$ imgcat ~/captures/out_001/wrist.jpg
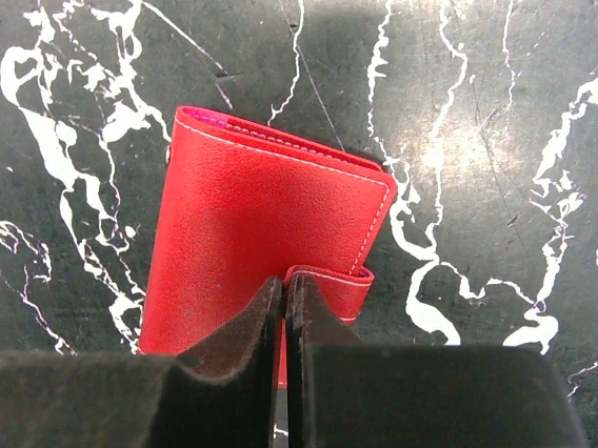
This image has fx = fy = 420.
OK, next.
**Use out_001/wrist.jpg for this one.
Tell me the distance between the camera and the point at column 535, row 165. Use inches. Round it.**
It's roughly 6 inches from the lens.

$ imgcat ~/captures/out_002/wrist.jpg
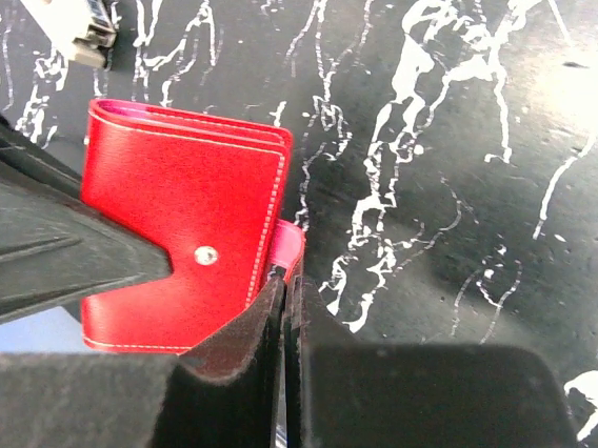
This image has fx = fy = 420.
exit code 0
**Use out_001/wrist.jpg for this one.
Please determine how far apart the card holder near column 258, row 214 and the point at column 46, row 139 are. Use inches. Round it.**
That's roughly 3 inches.

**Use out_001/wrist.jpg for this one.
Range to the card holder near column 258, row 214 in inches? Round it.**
I'd say 5 inches.

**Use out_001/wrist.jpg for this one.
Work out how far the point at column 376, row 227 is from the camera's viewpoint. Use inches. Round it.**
Maybe 6 inches.

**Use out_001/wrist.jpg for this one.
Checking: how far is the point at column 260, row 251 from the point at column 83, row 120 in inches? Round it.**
Best guess: 3 inches.

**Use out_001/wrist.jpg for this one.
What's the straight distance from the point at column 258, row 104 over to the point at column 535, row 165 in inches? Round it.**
About 4 inches, straight-line.

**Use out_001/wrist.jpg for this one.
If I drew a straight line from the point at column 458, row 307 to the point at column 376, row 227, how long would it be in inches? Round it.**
Around 2 inches.

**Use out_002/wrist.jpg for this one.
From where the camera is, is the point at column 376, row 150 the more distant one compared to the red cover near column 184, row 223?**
yes

